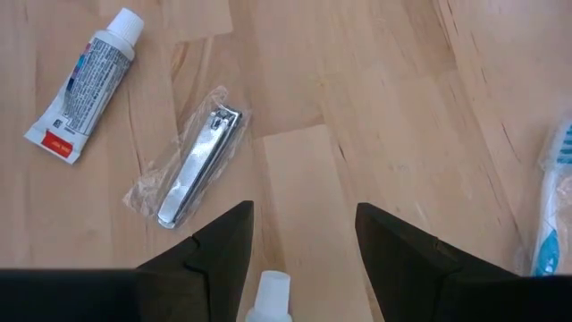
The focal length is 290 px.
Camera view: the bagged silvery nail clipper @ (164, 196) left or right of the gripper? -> Left.
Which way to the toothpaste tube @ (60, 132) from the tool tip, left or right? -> Left.
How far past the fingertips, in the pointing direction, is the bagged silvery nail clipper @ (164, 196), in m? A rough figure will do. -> 0.06 m.
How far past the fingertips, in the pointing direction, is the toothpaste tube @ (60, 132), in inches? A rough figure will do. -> 3 in.
